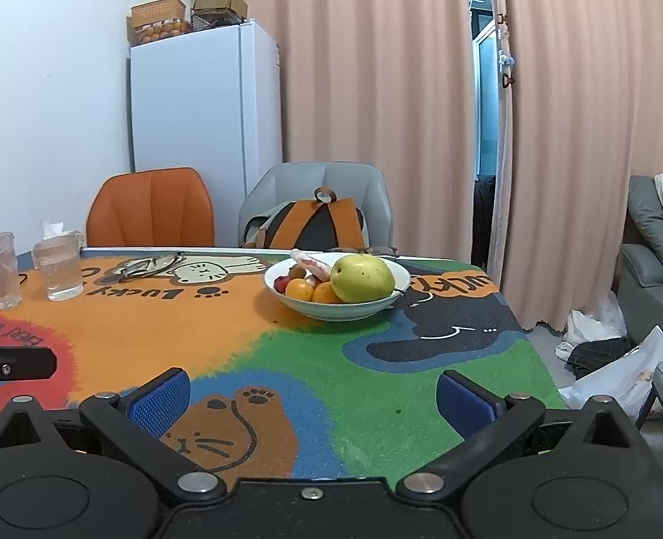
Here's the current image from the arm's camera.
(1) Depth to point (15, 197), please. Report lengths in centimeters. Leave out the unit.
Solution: 75.4
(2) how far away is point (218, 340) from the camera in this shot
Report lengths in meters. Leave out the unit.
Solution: 0.422
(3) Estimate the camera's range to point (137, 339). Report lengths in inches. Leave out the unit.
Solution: 16.2
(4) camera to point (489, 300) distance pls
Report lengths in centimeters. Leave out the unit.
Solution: 52.7
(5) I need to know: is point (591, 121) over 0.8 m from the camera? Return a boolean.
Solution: true
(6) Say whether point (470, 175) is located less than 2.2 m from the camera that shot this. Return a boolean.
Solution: true
